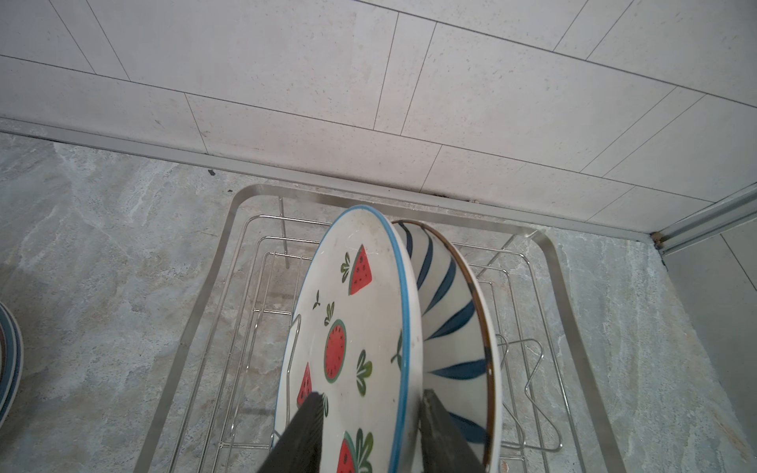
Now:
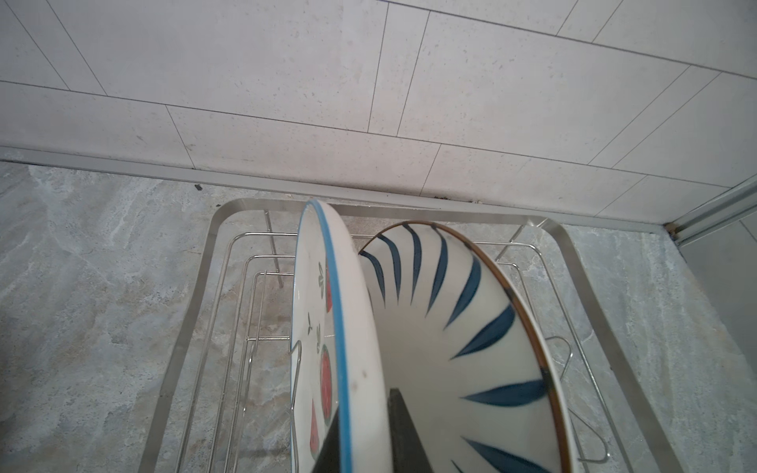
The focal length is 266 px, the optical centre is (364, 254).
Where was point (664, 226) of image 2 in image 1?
[650, 235]
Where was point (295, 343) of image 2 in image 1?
[295, 317]
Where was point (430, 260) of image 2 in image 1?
[418, 257]
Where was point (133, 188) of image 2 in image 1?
[150, 169]
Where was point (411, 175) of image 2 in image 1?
[412, 173]
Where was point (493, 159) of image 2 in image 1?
[491, 161]
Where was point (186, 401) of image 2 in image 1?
[198, 366]
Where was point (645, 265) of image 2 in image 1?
[627, 270]
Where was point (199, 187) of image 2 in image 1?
[212, 172]
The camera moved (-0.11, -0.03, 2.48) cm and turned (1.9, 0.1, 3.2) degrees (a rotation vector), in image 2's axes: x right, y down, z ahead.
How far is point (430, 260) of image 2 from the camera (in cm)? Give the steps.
Same point in image 1: (418, 257)
Lens distortion: small
Corrected for the turn = (418, 257) rotated by (-1.9, -0.1, -3.2) degrees = (418, 263)
Disparity in x = 418 - 430 = -12 px
Pixels from centre = 418 - 364 = 54 px
Depth = (focal length * move right - pixels from centre * move ahead) / disparity = (266 * (-0.11) - 54 * 2.48) / (-12) = (-29.26 - 133.92) / (-12) = -163.18 / (-12) = 13.6 cm
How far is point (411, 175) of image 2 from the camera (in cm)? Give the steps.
Same point in image 1: (412, 173)
Lens distortion: small
Corrected for the turn = (412, 173) rotated by (-1.9, -0.1, -3.2) degrees = (407, 180)
Disparity in y = 180 - 175 = 5 px, too small to triangulate
Estimated depth: about 39.1 cm
